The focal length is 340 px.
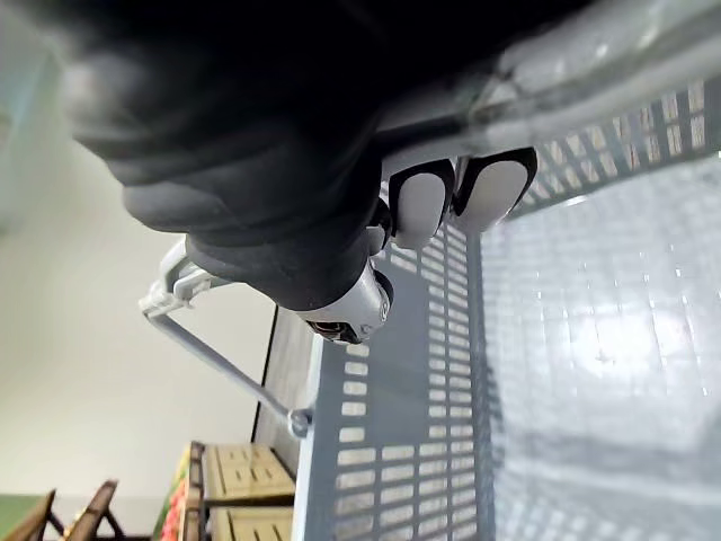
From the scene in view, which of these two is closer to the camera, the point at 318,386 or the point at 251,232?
the point at 251,232

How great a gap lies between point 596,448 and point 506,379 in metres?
0.08

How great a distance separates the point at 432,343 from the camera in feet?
0.96

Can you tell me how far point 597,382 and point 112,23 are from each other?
31.9cm

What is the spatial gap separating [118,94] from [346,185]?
3.6cm

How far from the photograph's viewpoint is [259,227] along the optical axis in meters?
0.06

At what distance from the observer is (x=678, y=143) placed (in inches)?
9.18

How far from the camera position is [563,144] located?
0.27 m

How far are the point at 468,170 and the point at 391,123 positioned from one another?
1.47 inches

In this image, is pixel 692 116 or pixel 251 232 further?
pixel 692 116

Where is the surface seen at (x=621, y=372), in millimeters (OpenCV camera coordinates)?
(194, 64, 243)

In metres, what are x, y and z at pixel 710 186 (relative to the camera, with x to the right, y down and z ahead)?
(0.244, -0.066, 0.226)

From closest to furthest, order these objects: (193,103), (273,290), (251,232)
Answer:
(193,103)
(251,232)
(273,290)

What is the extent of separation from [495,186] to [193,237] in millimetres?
80

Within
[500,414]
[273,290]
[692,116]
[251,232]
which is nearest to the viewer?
[251,232]

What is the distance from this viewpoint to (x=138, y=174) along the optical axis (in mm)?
53

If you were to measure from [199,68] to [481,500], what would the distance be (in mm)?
354

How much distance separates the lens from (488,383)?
31.1 cm

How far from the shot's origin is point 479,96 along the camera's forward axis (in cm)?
5.8

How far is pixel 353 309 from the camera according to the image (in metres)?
0.11

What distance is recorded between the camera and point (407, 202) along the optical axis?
3.94 inches

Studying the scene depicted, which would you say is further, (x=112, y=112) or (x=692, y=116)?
(x=692, y=116)

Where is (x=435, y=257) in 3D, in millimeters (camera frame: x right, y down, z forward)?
(77, -23, 309)
